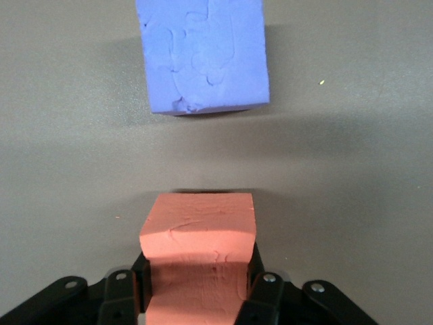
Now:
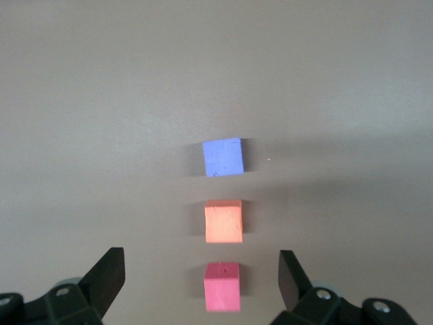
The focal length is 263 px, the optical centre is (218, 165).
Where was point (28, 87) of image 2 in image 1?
out of view
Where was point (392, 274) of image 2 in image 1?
out of view
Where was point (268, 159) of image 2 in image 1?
[322, 83]
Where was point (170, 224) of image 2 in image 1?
[78, 242]
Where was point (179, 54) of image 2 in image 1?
out of view
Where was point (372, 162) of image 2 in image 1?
out of view
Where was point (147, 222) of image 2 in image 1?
[23, 237]
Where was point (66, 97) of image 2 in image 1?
out of view
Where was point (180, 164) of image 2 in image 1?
[96, 93]
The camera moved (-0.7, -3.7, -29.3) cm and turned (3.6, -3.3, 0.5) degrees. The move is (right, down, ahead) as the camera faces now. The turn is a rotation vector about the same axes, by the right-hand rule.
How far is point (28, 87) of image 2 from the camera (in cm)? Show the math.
Match in image 1: out of view, so can't triangulate
Estimated depth ≈ 49.7 cm
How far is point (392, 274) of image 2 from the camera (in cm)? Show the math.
Match in image 1: out of view, so can't triangulate
Estimated depth ≈ 48.4 cm
